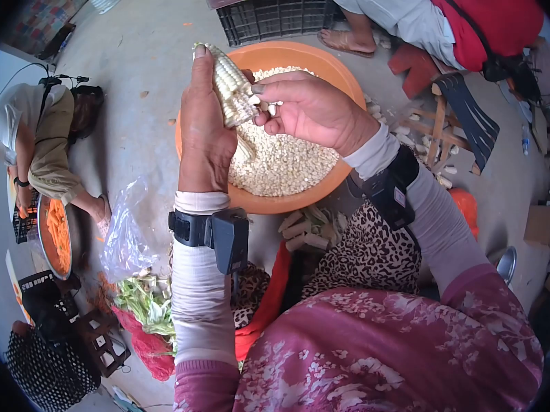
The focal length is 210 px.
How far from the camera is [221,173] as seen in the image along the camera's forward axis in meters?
0.215

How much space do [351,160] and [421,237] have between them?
0.142m

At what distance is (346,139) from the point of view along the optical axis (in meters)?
0.201

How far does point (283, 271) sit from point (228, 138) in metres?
0.326

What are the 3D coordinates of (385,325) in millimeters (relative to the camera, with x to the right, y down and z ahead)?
(126, 140, 190)

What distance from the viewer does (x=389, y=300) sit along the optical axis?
23.5 centimetres

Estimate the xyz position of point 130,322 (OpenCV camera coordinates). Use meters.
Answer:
(-0.712, 0.574, 0.738)

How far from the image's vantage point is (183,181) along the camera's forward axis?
196 millimetres

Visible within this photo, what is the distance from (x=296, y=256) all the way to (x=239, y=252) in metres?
0.467

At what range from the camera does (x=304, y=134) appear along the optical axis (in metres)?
0.225

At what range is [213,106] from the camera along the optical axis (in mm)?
178

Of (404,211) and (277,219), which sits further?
(277,219)

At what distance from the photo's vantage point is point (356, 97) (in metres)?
0.480

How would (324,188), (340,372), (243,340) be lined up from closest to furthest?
(340,372), (243,340), (324,188)

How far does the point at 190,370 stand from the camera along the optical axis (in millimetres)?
161

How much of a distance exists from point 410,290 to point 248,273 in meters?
0.315

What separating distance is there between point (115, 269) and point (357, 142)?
89.9 centimetres

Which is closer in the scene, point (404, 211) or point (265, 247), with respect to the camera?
point (404, 211)

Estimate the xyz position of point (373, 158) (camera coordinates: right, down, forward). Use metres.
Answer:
(0.103, -0.050, 0.201)

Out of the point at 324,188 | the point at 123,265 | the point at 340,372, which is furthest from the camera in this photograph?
the point at 123,265

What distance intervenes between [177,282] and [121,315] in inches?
40.43

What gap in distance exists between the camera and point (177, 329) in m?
0.212

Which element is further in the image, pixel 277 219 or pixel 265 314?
pixel 277 219
